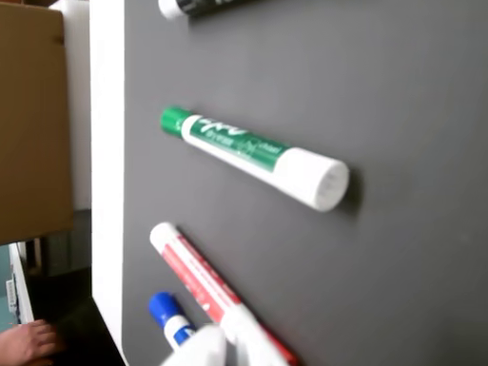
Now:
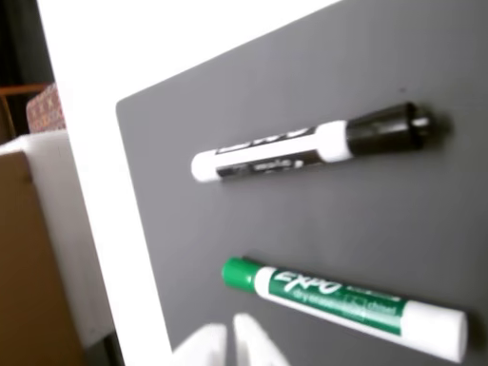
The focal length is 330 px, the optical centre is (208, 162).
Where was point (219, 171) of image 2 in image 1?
[178, 0]
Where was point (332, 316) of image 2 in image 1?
[230, 155]
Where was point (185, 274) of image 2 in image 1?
[145, 130]
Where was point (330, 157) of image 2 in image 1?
out of view
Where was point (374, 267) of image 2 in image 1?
[285, 118]
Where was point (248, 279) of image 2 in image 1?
[178, 122]
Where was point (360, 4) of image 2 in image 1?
out of view
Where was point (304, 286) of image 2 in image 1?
[218, 129]
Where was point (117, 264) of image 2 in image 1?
[102, 123]
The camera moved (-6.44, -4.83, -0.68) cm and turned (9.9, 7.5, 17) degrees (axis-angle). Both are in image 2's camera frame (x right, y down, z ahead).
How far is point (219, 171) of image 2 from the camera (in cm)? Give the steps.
In image 1: (178, 0)
Lens distortion: small
With the camera's turn undone = (178, 0) rotated by (-9.9, -7.5, -17) degrees = (101, 83)
Shift in x = 101 - 219 = -118 px
Pixels from centre = 101 - 208 = -107 px
Depth = (focal length * move right - pixels from centre * move ahead) / shift = (330 * (-6.44) - (-107) * (-0.68)) / (-118) = (-2125.2 - 72.76) / (-118) = -2197.96 / (-118) = 18.6 cm
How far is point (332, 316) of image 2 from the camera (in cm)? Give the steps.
In image 1: (230, 155)
Lens distortion: small
With the camera's turn undone = (230, 155) rotated by (-9.9, -7.5, -17) degrees = (193, 212)
Shift in x = 193 - 332 = -139 px
Pixels from centre = 193 - 208 = -15 px
Depth = (focal length * move right - pixels from centre * move ahead) / shift = (330 * (-6.44) - (-15) * (-0.68)) / (-139) = (-2125.2 - 10.2) / (-139) = -2135.4 / (-139) = 15.4 cm
